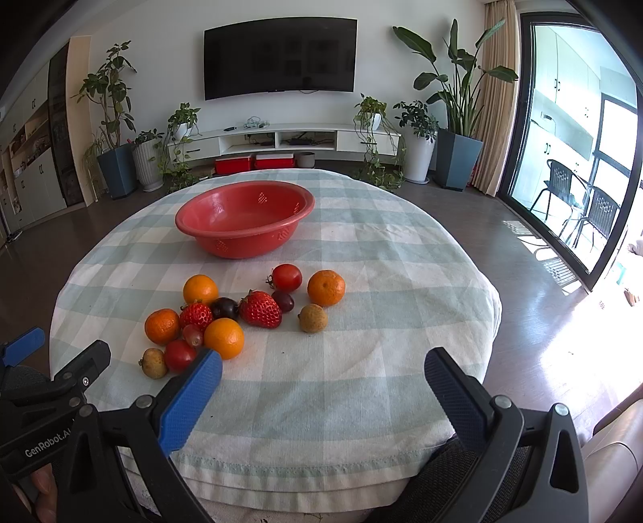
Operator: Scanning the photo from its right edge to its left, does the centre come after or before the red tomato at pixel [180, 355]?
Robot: before
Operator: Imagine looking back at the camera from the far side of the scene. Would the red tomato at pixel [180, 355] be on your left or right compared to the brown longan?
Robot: right
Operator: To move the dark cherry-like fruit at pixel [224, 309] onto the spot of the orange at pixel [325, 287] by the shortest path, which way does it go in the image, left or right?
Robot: right
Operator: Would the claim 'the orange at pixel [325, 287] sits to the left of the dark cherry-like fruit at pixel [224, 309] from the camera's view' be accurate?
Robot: no
